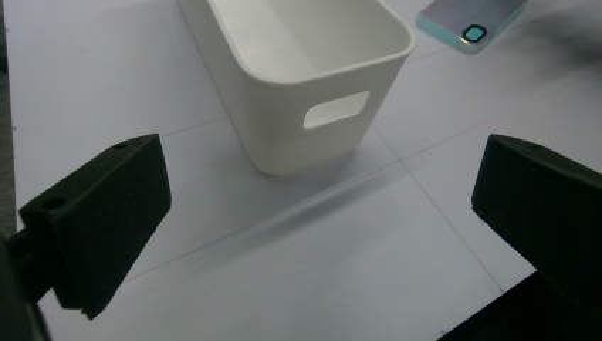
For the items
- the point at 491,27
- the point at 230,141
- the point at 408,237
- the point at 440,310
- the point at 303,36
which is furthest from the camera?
the point at 491,27

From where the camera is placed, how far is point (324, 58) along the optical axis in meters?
0.260

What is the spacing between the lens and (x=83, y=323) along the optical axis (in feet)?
0.534

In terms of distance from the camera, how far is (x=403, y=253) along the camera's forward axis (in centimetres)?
19.9

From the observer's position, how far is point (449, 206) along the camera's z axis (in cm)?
22.0

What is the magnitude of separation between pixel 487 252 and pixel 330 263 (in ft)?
0.353

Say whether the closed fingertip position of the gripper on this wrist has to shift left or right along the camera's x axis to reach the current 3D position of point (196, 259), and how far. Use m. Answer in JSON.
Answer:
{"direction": "left", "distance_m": 0.068}

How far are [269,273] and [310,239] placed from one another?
33mm

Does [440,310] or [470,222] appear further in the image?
[470,222]

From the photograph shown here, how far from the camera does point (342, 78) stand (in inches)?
5.81

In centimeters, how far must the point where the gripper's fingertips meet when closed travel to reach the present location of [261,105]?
5.6

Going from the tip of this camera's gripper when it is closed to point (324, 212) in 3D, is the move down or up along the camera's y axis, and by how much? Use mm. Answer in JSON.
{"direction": "down", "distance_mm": 33}

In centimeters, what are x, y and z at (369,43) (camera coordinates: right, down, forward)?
(4.4, -8.2, 19.7)

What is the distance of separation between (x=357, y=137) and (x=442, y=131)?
9.0 cm

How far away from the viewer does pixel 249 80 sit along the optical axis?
0.458 ft

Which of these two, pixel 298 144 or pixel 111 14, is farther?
pixel 111 14

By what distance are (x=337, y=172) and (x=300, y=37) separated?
0.143 meters

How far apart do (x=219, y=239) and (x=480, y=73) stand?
28.9 centimetres

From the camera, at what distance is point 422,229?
0.209 metres

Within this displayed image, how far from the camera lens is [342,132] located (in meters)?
0.199

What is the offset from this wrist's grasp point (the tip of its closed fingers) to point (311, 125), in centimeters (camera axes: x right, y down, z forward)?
(0.1, -2.1, 6.9)

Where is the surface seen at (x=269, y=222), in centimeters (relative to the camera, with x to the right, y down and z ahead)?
(-2.1, 3.4, 20.2)

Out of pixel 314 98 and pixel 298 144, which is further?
pixel 298 144

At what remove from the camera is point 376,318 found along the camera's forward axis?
0.581ft

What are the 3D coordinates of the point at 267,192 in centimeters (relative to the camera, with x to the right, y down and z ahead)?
(-2.3, 1.5, 21.3)

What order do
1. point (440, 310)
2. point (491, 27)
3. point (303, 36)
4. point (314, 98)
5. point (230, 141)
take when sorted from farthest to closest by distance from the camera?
point (491, 27) > point (303, 36) > point (230, 141) > point (440, 310) > point (314, 98)
